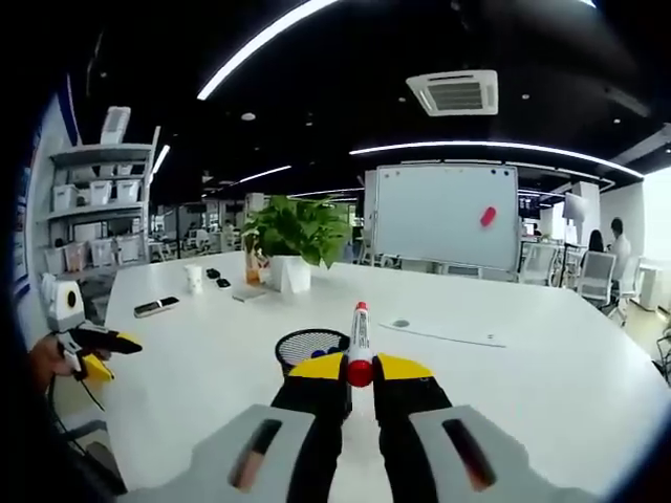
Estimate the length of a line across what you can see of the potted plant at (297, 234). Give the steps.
Actual size ~ 27.6 cm
Endpoints: (270, 262), (328, 204)
Apparent size = sqrt((328 - 270)**2 + (262 - 204)**2) = 82 px
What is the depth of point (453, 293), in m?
0.71
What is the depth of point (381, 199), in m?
1.40
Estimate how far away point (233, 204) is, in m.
5.05
